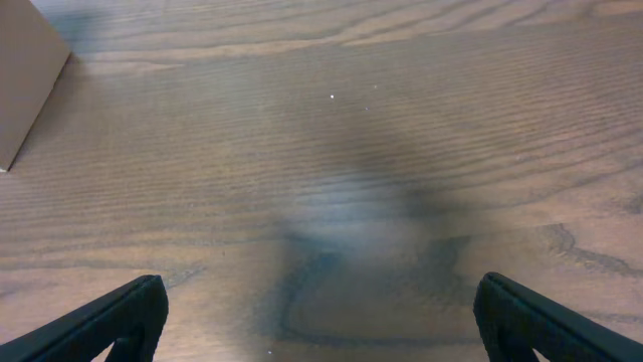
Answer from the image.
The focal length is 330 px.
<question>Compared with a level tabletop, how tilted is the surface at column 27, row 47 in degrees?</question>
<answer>89 deg</answer>
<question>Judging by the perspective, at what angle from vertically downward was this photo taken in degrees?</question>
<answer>30 deg</answer>
